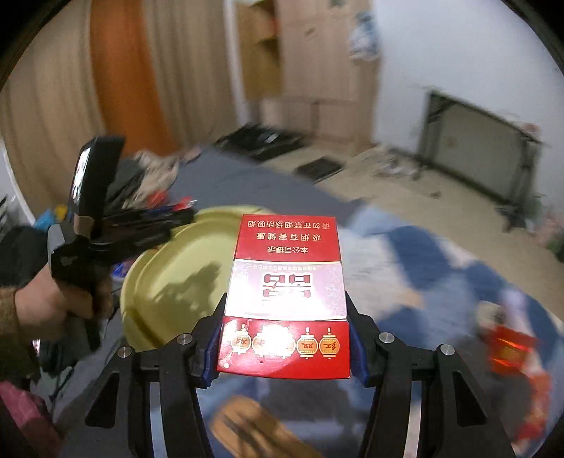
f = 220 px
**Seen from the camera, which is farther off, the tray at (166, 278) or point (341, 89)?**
point (341, 89)

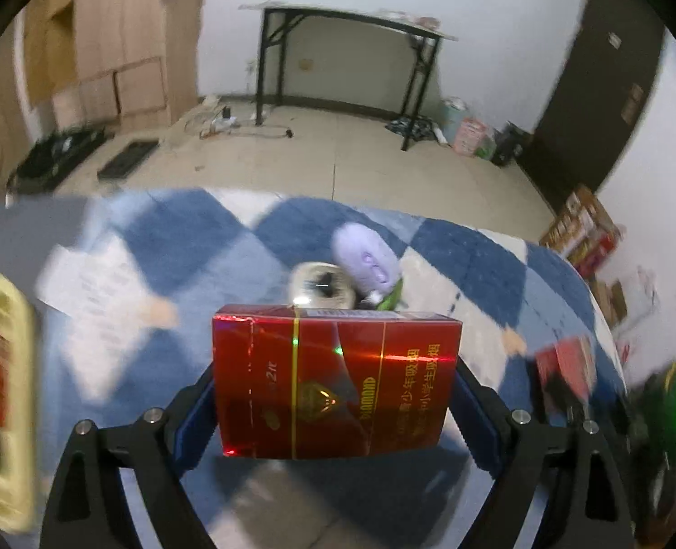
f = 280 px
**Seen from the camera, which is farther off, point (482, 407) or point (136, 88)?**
point (136, 88)

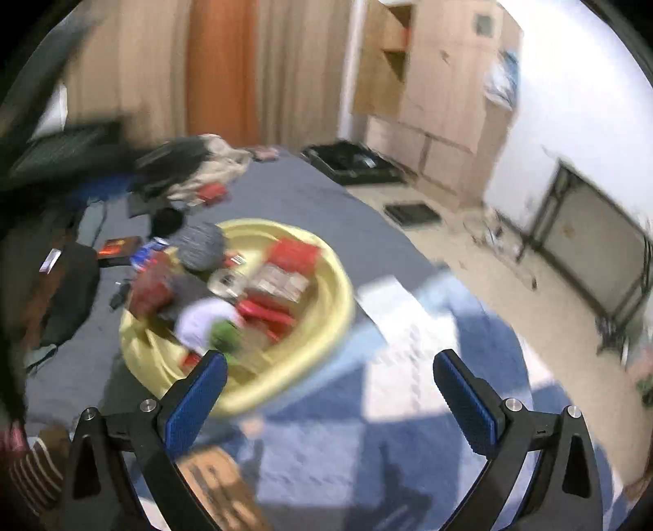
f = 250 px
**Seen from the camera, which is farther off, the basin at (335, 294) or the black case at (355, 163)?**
the black case

